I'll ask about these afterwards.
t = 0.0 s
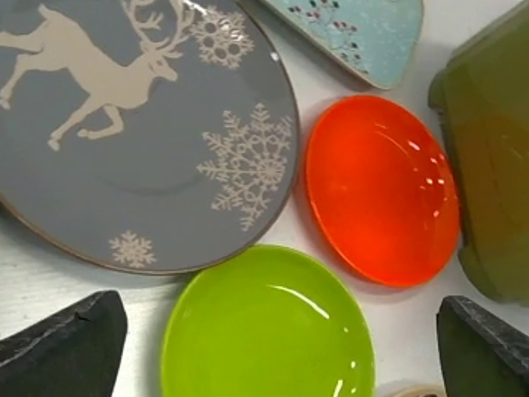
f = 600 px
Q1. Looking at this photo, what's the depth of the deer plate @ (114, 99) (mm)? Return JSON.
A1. {"value_mm": 373}

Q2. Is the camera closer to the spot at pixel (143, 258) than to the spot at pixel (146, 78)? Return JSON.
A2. {"value": true}

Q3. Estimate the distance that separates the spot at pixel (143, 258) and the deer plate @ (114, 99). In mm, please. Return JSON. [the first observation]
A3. {"value_mm": 104}

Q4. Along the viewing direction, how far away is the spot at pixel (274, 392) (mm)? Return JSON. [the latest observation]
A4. {"value_mm": 365}

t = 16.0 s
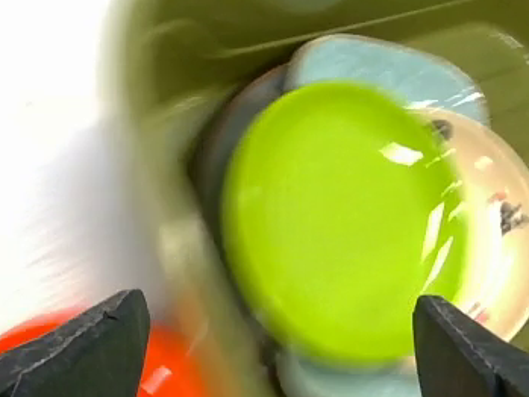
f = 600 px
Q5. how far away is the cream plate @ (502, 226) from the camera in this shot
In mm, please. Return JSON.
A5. {"value_mm": 339}

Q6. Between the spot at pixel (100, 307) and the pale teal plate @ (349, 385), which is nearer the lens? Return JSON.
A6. {"value": "spot at pixel (100, 307)"}

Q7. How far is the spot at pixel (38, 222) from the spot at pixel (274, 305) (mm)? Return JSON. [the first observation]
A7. {"value_mm": 152}

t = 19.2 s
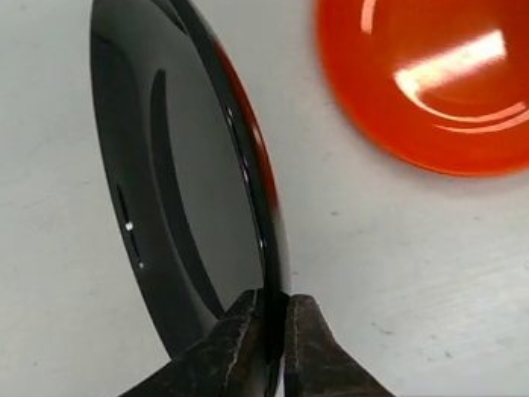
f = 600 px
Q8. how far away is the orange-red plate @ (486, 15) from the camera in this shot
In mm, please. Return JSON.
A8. {"value_mm": 280}

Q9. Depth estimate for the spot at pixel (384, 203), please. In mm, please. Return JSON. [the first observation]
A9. {"value_mm": 453}

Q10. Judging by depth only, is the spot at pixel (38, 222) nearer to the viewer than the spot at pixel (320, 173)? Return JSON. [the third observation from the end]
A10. {"value": true}

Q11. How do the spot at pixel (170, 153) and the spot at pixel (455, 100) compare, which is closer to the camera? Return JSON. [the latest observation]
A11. {"value": "spot at pixel (170, 153)"}

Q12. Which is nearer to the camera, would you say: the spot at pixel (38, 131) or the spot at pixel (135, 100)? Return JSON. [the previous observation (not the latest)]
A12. {"value": "spot at pixel (135, 100)"}

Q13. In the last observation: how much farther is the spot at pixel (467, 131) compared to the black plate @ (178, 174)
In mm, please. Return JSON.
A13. {"value_mm": 75}

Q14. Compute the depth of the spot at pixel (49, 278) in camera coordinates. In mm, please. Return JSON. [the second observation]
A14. {"value_mm": 342}

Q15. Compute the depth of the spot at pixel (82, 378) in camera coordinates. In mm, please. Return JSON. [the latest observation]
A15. {"value_mm": 335}

